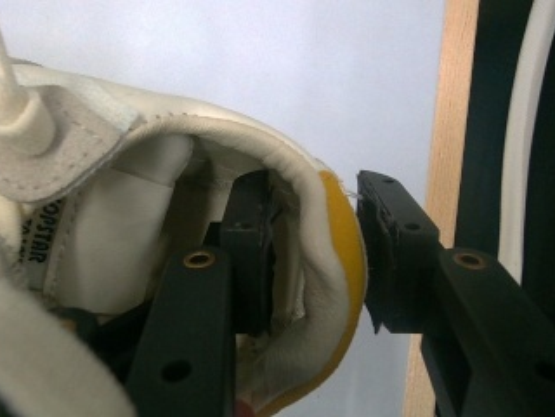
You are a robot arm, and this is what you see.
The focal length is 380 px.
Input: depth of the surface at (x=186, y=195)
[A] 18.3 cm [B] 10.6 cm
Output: [B] 10.6 cm
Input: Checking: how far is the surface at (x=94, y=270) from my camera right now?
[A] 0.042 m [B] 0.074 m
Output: [B] 0.074 m
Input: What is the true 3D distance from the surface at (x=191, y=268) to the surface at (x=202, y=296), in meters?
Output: 0.008 m.
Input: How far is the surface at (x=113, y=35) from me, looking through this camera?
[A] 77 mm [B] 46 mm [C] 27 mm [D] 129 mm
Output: [D] 129 mm
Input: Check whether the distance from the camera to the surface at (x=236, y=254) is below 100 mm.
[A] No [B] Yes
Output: [B] Yes
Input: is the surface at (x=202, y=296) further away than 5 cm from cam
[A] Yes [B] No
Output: [A] Yes
